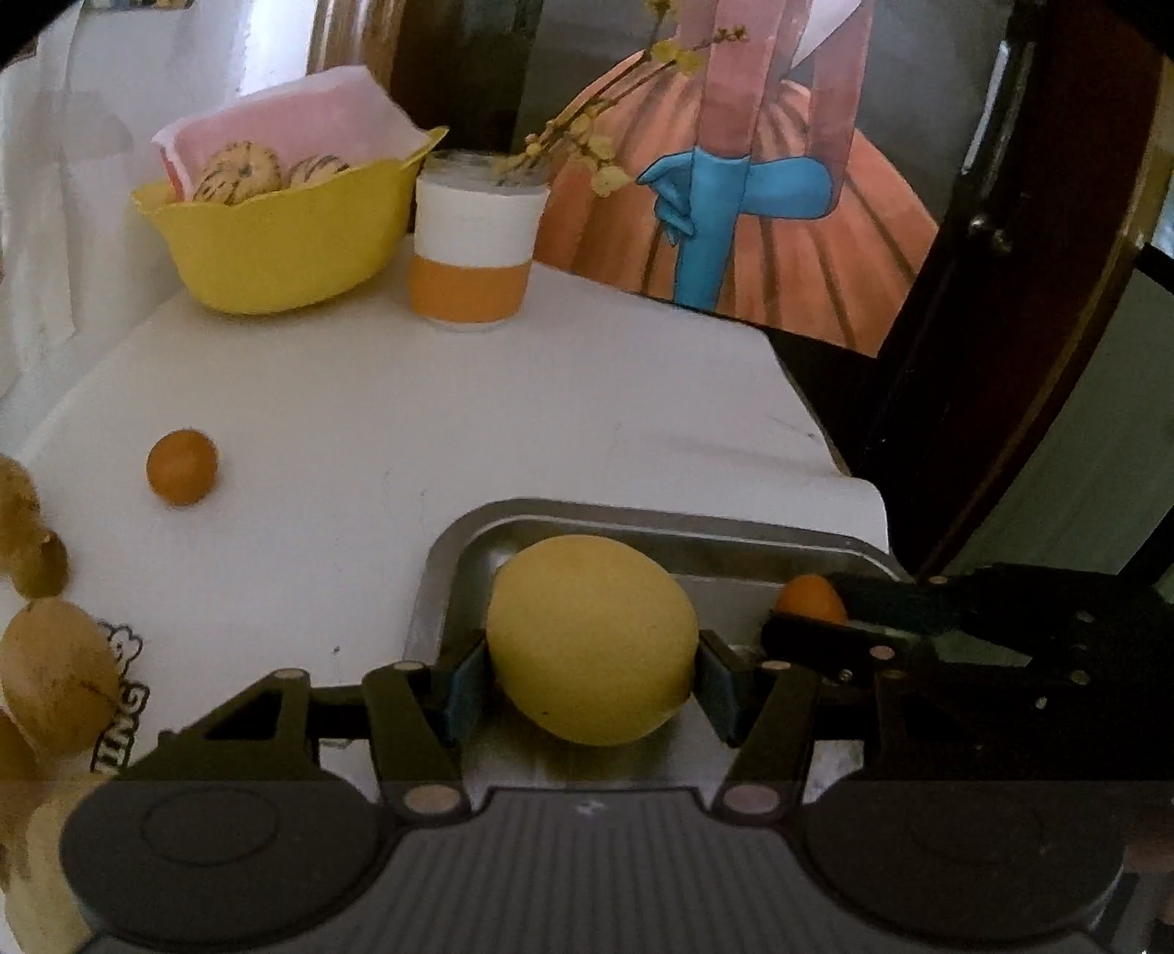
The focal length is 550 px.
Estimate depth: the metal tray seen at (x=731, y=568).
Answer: 217mm.
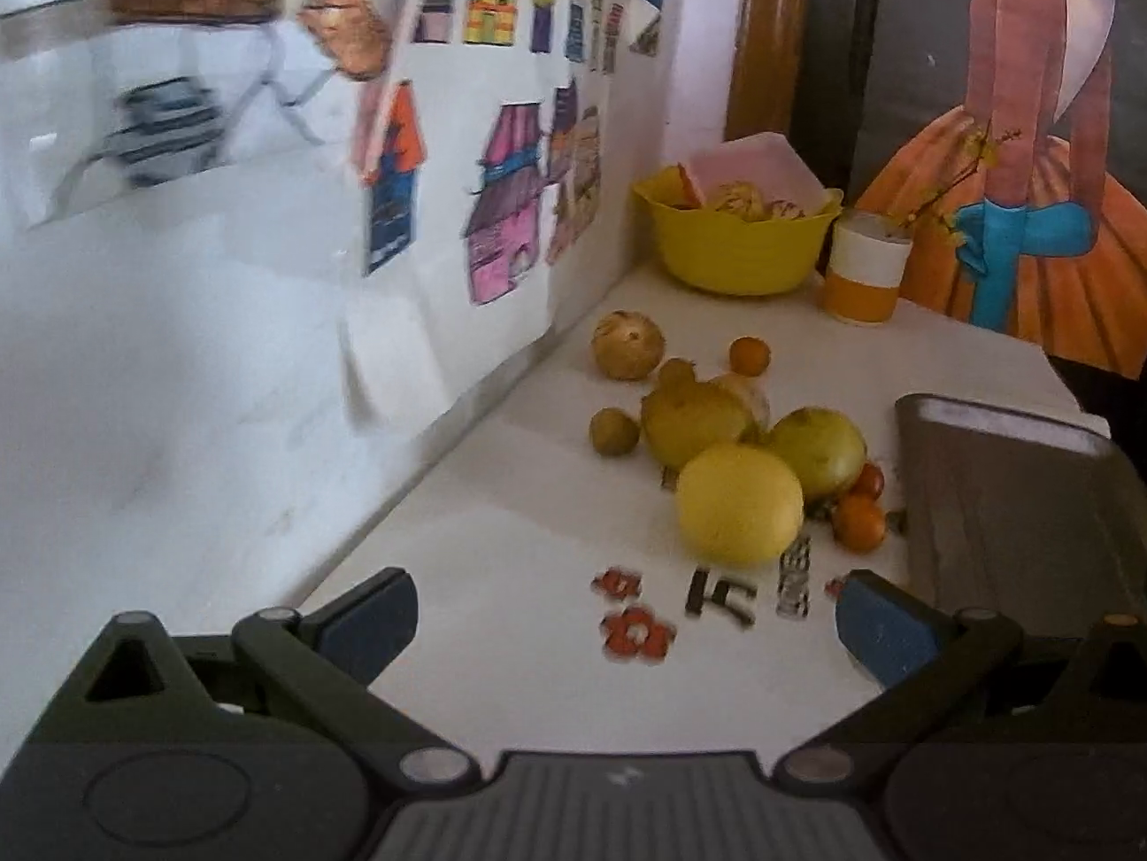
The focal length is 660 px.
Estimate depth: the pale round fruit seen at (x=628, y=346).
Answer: 451mm.
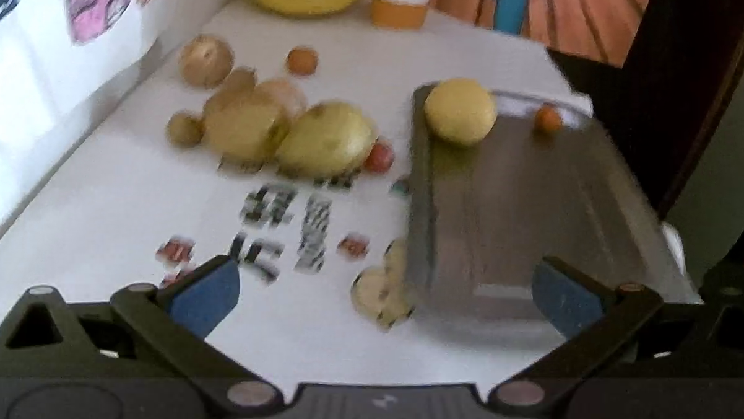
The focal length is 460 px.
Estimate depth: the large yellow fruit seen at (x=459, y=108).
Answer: 389mm.
